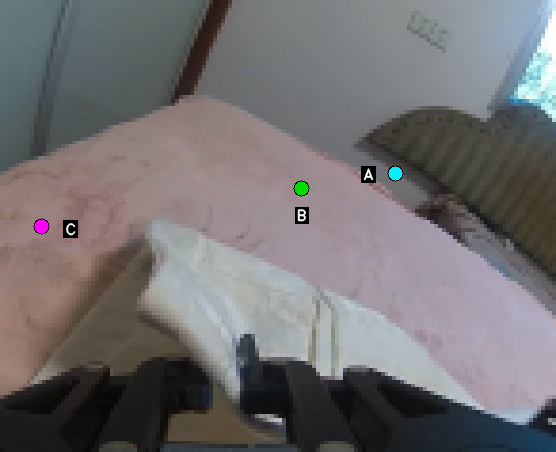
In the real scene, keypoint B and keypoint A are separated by 106.4 cm, point to point.
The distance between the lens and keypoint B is 53.5 cm.
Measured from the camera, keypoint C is 23.3 cm away.
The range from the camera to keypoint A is 148.2 cm.
